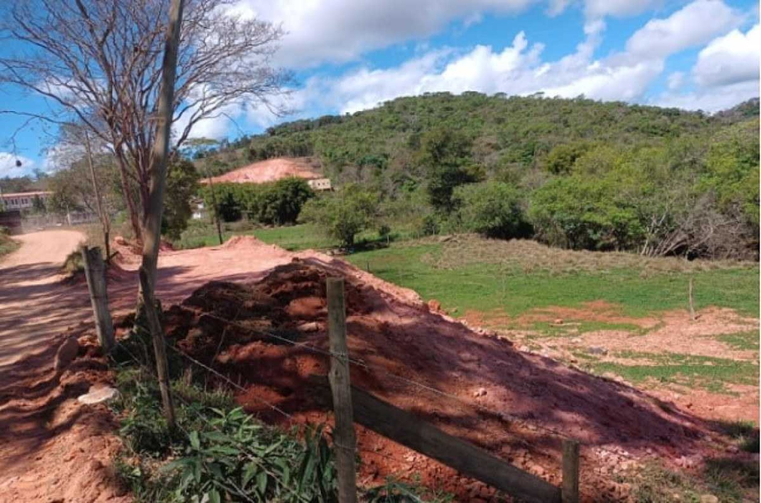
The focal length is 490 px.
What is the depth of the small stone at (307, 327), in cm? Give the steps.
Edges: (297, 328), (321, 325)
Real size ≈ 22.3 cm
Size in the image = √((321 - 297)² + (328 - 325)²) = 24 px
Distance from the camera = focal length × real size / size in the image = 490 × 22.3 / 24 = 455.3 cm
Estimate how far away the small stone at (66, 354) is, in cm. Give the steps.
Edges: (78, 340), (54, 368)
Real size ≈ 31.9 cm
Size in the image = √((78 - 54)² + (368 - 340)²) = 37 px
Distance from the camera = focal length × real size / size in the image = 490 × 31.9 / 37 = 422.5 cm
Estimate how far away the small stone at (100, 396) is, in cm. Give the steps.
Edges: (77, 400), (117, 390)
Real size ≈ 29.5 cm
Size in the image = √((117 - 77)² + (400 - 390)²) = 41 px
Distance from the camera = focal length × real size / size in the image = 490 × 29.5 / 41 = 352.6 cm
